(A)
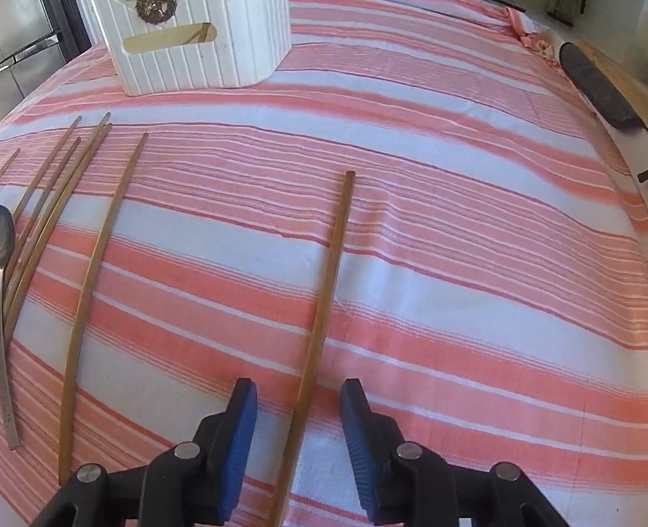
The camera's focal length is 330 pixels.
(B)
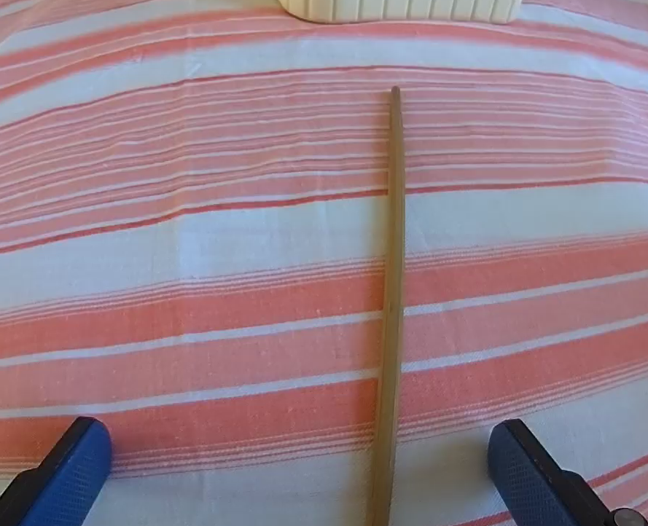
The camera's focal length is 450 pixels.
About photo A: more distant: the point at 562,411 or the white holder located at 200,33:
the white holder located at 200,33
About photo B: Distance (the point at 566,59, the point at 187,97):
218 millimeters
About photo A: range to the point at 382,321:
137 millimeters
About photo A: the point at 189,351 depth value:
127 millimeters
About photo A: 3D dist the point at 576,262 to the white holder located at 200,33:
308 millimeters
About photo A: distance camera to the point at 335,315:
138 millimeters
